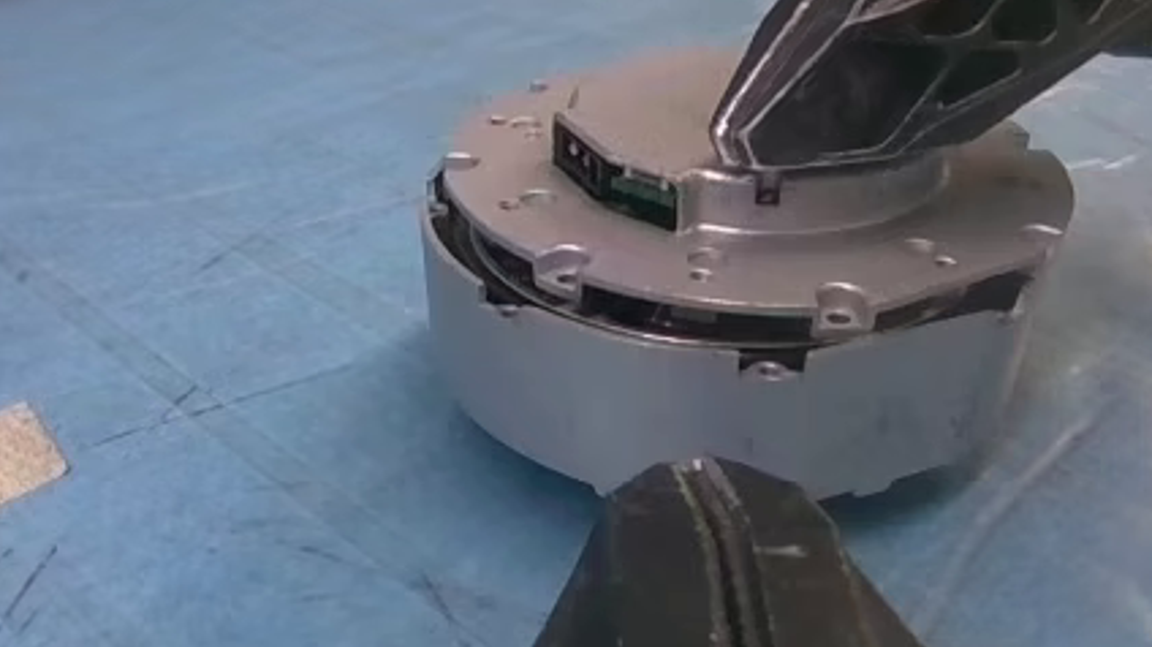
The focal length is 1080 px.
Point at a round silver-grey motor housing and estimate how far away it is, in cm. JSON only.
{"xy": [642, 303], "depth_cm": 13.1}
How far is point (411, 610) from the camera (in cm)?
13.9
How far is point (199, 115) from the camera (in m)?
0.285
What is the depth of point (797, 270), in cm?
13.4
